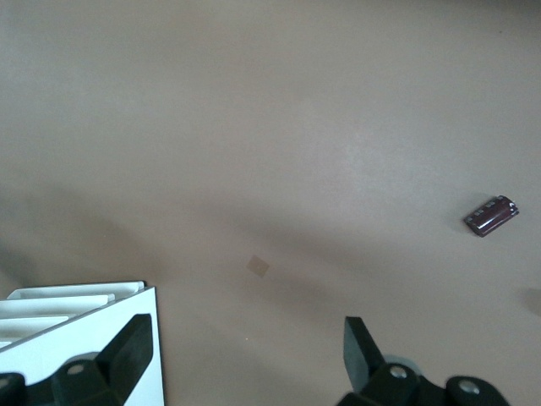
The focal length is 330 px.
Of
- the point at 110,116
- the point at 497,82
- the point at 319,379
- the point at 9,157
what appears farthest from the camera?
the point at 9,157

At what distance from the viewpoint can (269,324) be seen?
0.49 meters

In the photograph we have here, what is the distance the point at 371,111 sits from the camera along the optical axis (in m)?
0.45

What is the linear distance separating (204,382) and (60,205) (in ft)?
1.29

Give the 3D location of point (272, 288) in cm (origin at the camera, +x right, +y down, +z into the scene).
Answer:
(0.0, 12.7, 49.1)

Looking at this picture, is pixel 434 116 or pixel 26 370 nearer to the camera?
pixel 26 370

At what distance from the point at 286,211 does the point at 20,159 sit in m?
0.50

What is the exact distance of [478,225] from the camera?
15.82 inches

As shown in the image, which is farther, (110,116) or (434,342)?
(110,116)

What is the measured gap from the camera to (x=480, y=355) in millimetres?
430

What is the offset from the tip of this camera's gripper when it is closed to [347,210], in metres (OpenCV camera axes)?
(0.116, -0.052, 0.299)

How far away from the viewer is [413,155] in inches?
17.34

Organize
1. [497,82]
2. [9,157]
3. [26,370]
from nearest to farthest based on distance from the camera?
1. [26,370]
2. [497,82]
3. [9,157]

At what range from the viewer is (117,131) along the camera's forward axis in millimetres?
544

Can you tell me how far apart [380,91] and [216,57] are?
250mm

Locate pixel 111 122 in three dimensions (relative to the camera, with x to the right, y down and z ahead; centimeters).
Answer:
(-27.1, -13.8, 54.6)

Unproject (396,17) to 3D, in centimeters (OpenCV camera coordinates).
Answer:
(16.8, -25.4, 44.0)

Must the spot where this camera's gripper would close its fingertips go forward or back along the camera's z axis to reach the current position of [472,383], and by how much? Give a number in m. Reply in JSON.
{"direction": "back", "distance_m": 0.068}

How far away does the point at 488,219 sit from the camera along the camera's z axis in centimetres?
39.9

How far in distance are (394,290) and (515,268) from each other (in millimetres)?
153

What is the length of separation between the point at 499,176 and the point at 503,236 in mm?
78

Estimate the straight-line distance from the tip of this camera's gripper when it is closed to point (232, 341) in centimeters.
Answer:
38.2

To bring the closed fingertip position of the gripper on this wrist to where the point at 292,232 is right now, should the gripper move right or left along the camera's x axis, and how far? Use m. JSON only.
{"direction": "right", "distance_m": 0.039}

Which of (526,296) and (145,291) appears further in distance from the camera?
(145,291)

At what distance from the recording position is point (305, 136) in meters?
0.47

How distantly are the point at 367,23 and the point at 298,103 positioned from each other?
0.14 metres

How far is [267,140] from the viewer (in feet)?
1.59
